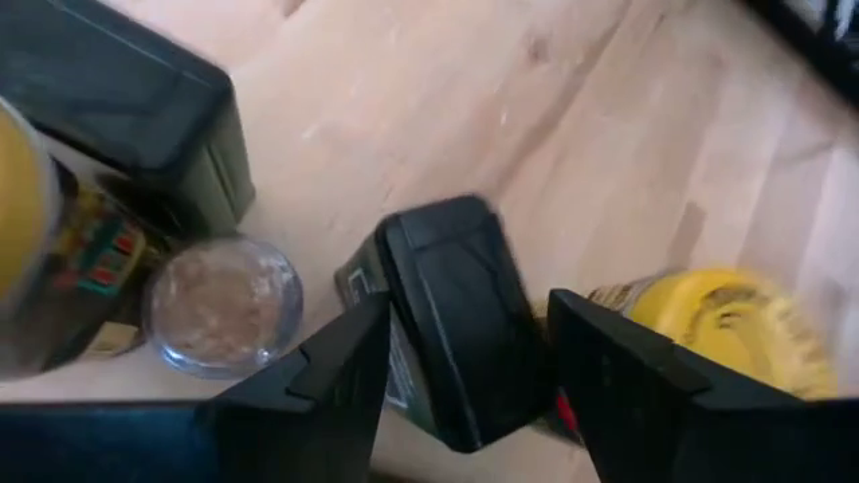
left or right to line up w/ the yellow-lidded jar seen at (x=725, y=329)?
right

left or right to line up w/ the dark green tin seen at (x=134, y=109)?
left

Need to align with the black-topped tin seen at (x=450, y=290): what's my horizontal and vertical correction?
left by 0.6 centimetres / up by 1.1 centimetres

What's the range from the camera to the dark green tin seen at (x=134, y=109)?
8.6 centimetres

